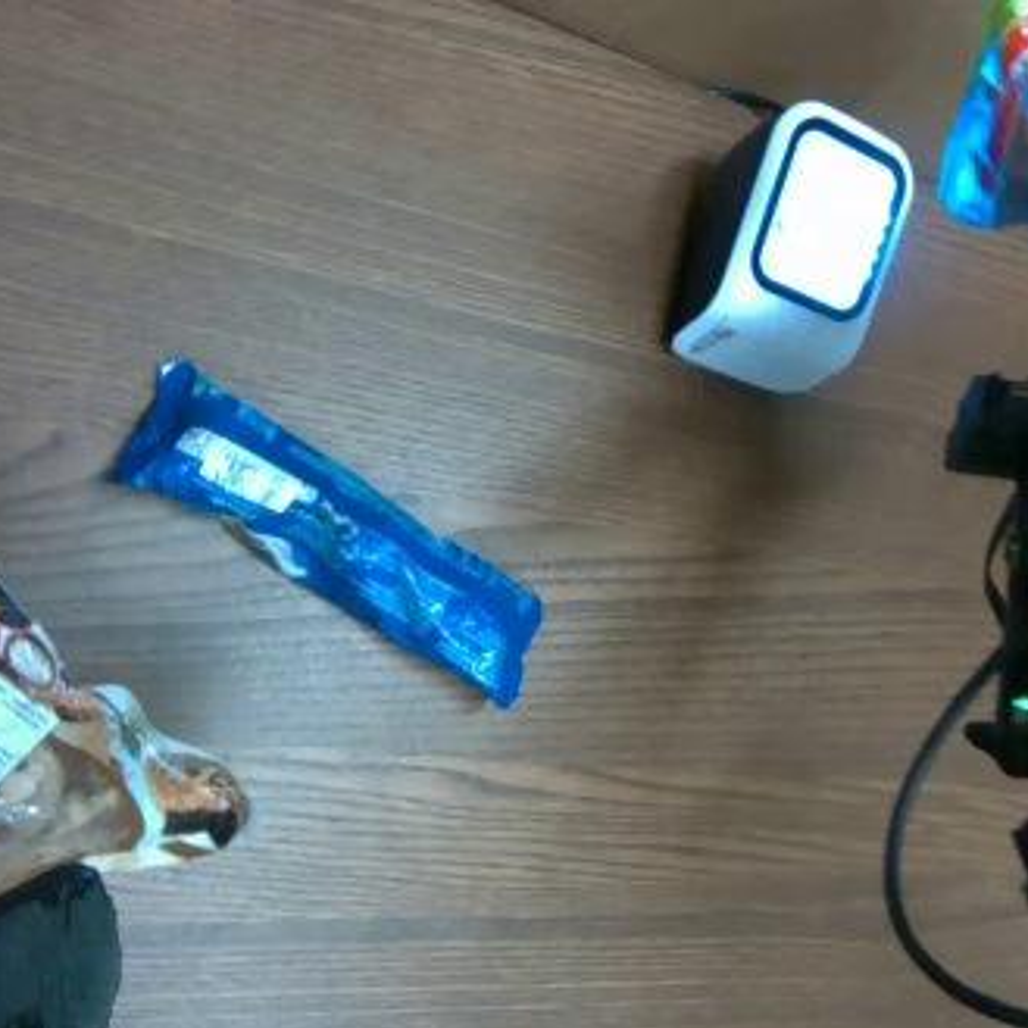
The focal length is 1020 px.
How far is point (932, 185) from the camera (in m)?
0.65
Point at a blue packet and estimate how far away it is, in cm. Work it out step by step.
Position in the image: (210, 454)
Opposite edges: (145, 417), (528, 641)
Span in pixels = √((528 - 145)² + (641 - 417)²) = 444 px
Actual span ≈ 18.5 cm
Distance from the camera = focal length · actual span / span in pixels = 1020 · 18.5 / 444 = 42.5 cm
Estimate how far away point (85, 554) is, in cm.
40.6
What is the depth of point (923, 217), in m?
0.64
